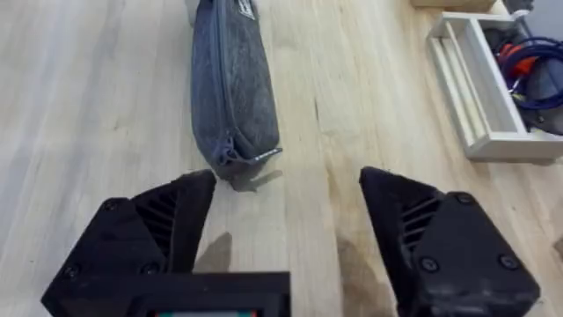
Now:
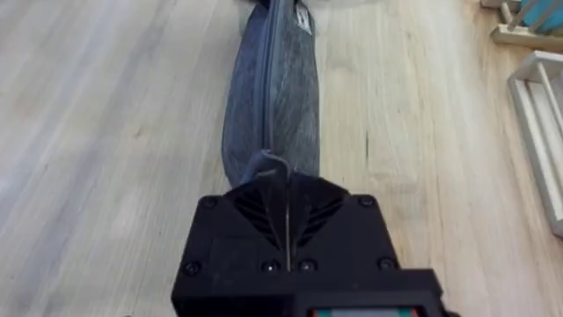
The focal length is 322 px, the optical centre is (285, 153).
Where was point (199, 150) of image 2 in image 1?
[173, 133]
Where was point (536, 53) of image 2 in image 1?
[443, 14]
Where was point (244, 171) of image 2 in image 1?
[215, 144]
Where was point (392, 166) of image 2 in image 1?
[339, 123]
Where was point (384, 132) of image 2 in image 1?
[329, 96]
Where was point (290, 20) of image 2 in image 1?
[233, 11]
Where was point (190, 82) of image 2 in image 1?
[153, 75]
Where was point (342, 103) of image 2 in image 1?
[291, 76]
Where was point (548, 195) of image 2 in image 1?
[461, 128]
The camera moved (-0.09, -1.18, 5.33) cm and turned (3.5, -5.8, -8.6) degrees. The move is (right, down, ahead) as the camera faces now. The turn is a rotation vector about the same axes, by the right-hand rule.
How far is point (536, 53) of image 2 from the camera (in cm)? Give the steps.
Same point in image 1: (443, 14)
Lens distortion: small
With the camera's turn undone = (443, 14) rotated by (-3.5, 5.8, 8.6) degrees = (500, 57)
Disparity in x = 500 − 536 = -36 px
Pixels from centre = 500 − 285 = 215 px
Depth = (focal length × move right − pixels from centre × move ahead) / disparity = (322 × (-0.09) − 215 × 5.33) / (-36) = (-28.98 − 1145.95) / (-36) = -1174.93 / (-36) = 32.6 cm
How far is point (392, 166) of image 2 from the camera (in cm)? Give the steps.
Same point in image 1: (339, 123)
Lens distortion: small
With the camera's turn undone = (339, 123) rotated by (-3.5, 5.8, 8.6) degrees = (375, 153)
Disparity in x = 375 − 392 = -17 px
Pixels from centre = 375 − 285 = 90 px
Depth = (focal length × move right − pixels from centre × move ahead) / disparity = (322 × (-0.09) − 90 × 5.33) / (-17) = (-28.98 − 479.7) / (-17) = -508.68 / (-17) = 29.9 cm
